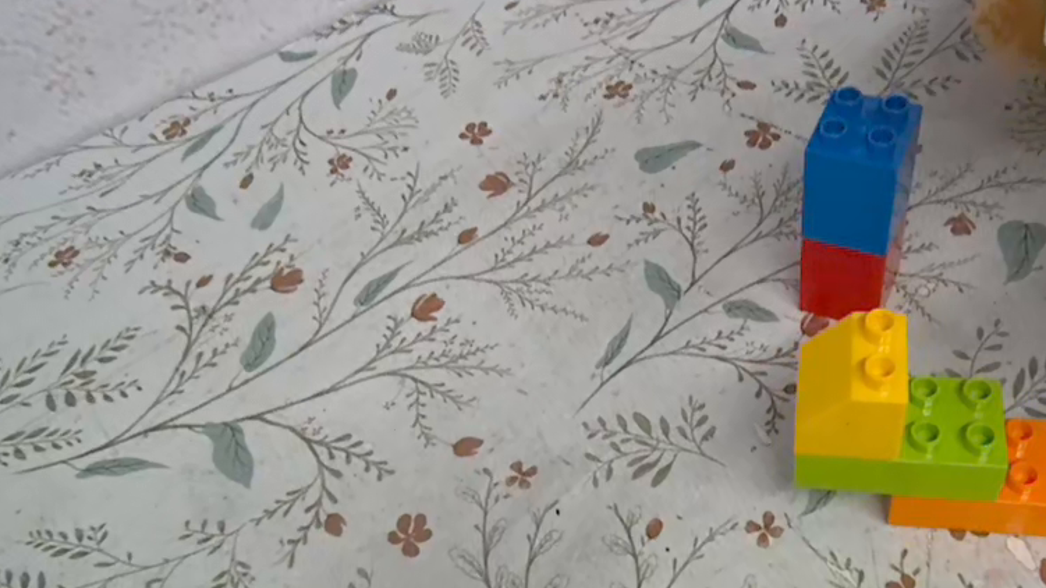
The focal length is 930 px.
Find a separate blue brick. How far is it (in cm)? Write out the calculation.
Location: (864, 142)
Endpoints: (806, 158), (911, 179)
Apparent size = sqrt((911 - 806)^2 + (179 - 158)^2) = 107 px
Real size ≈ 3.5 cm
Depth = focal length * real size / apparent size = 930 * 3.5 / 107 = 30.4 cm
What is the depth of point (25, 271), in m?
0.455
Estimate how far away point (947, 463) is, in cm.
28.5
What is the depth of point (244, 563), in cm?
34.7
